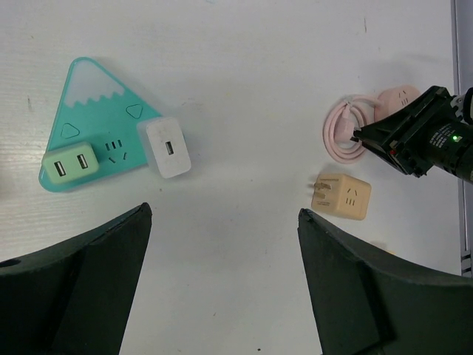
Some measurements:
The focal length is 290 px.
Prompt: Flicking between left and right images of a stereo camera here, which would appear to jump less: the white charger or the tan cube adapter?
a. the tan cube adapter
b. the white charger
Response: a

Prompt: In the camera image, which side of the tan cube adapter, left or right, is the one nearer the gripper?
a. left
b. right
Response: a

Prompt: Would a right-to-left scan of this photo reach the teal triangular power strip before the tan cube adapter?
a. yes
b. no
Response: b

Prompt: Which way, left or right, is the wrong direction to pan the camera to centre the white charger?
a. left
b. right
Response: b

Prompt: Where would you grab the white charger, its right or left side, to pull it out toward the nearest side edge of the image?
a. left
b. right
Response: a

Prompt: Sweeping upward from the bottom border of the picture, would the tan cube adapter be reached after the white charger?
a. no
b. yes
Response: a

